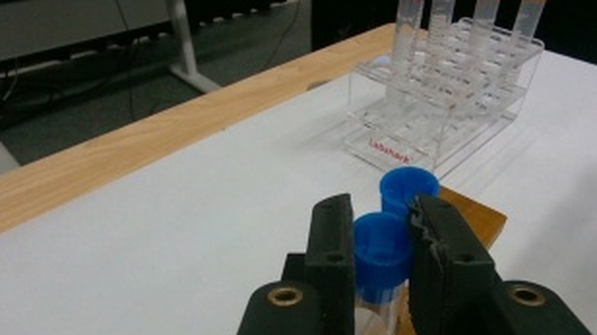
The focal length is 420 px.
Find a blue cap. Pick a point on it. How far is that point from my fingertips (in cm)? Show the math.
Where the fingertips would meet: pixel (377, 245), depth ~ 11.4 cm
Blue cap: pixel (408, 182), depth ~ 10.2 cm
Forward = object depth - fingertip depth = 10.2 - 11.4 = -1.2 cm
Right of the fingertips ~ 0.6 cm
Down from the fingertips ~ -1.6 cm
Distance = sqrt(forward**2 + right**2 + down**2) = sqrt((-1.2)**2 + 0.6**2 + (-1.6)**2) = 2.1 cm
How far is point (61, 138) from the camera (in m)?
1.42
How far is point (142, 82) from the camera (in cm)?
173.6
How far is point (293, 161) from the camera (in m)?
0.33
